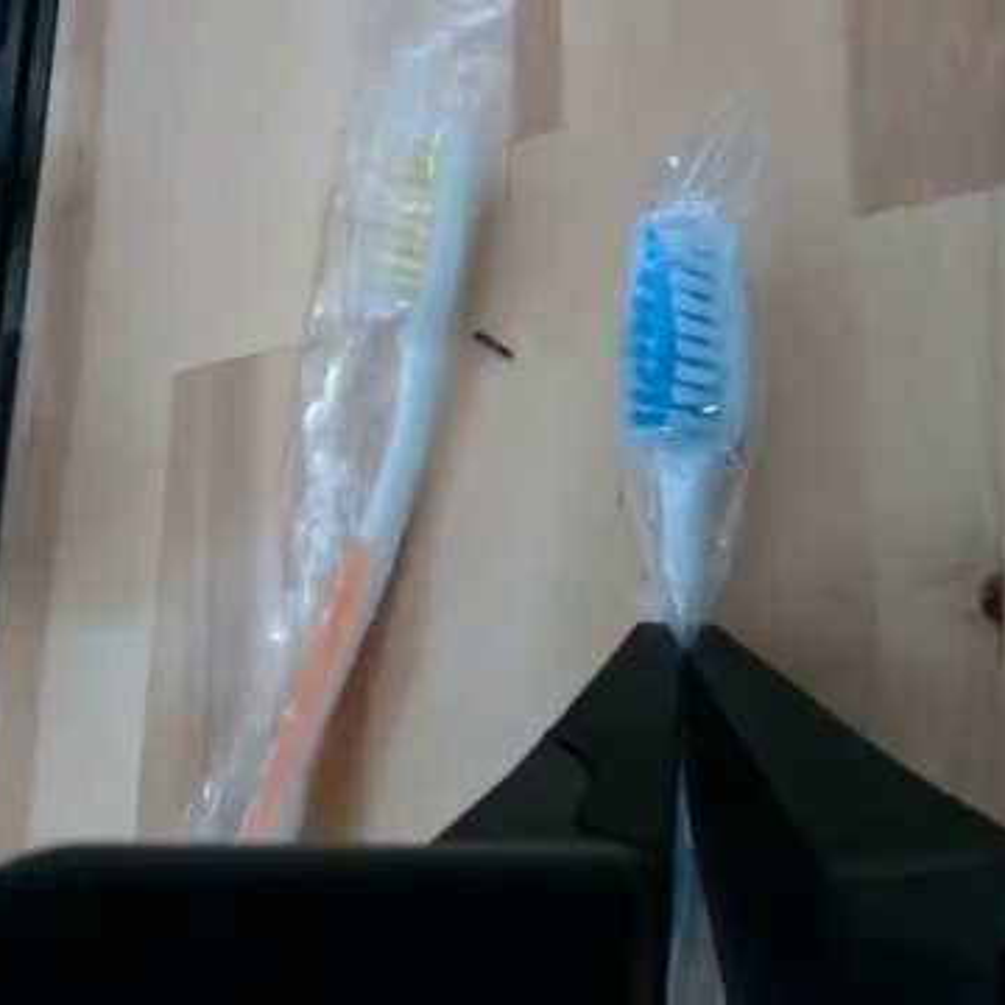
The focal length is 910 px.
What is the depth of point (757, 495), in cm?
11.5
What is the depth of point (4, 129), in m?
0.221
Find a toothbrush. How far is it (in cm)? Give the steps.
Position in the image: (688, 288)
Endpoints: (623, 418), (746, 418)
Span in pixels = 746 − 623 = 123 px
Physical span ≈ 1.6 cm
Depth = focal length × physical span ÷ span in pixels = 910 × 1.6 ÷ 123 = 11.8 cm
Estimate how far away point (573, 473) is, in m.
0.129
